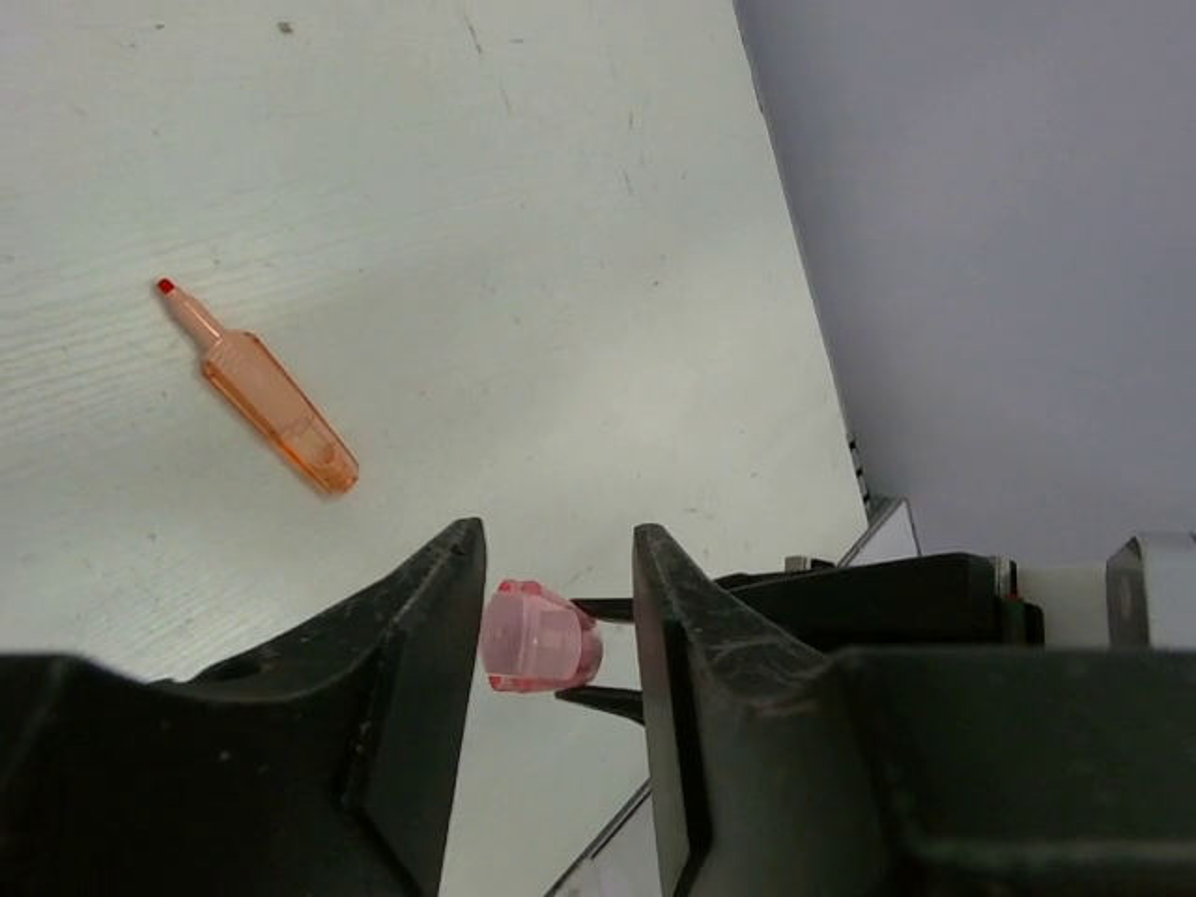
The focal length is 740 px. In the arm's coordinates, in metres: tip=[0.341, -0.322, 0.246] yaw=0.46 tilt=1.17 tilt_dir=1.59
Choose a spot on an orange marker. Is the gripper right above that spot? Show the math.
Orange marker: pixel (238, 365)
Spot straight below the gripper: (200, 532)
Offset right in the picture ≈ 0.007 m
Offset up in the picture ≈ 0.070 m
Picture right, in the arm's axes = (cos(yaw), sin(yaw)) = (cos(0.46), sin(0.46)) = (0.896, 0.444)
Picture up, in the arm's axes = (-sin(yaw), cos(yaw)) = (-0.444, 0.896)
Move = offset right × picture right + offset up × picture up = 0.007 × (0.896, 0.444) + 0.070 × (-0.444, 0.896) = (-0.025, 0.066) m
Target = tip + move = (0.341, -0.322) + (-0.025, 0.066) = (0.316, -0.256) m
Length of the move = √((-0.025)² + 0.066²) = 0.071 m
Lined up (within 0.02 m)? 0.071 ≥ 0.02, so no
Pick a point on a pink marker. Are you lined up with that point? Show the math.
Pink marker: pixel (542, 645)
Spot straight below the gripper: (200, 532)
Offset right in the picture ≈ 0.017 m
Offset up in the picture ≈ -0.026 m
Picture right, in the arm's axes = (cos(yaw), sin(yaw)) = (cos(0.46), sin(0.46)) = (0.896, 0.444)
Picture up, in the arm's axes = (-sin(yaw), cos(yaw)) = (-0.444, 0.896)
Move = offset right × picture right + offset up × picture up = 0.017 × (0.896, 0.444) + (-0.026) × (-0.444, 0.896) = (0.027, -0.016) m
Target = tip + move = (0.341, -0.322) + (0.027, -0.016) = (0.368, -0.338) m
Length of the move = √(0.027² + (-0.016)²) = 0.031 m
Lined up (within 0.02 m)? 0.031 ≥ 0.02, so no
